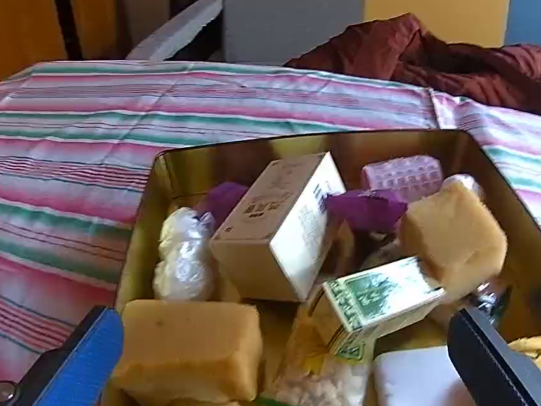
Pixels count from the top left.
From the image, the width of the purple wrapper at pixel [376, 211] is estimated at 2.7 centimetres.
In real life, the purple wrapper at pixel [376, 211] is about 5.3 centimetres long.
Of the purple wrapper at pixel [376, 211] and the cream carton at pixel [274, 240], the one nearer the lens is the cream carton.
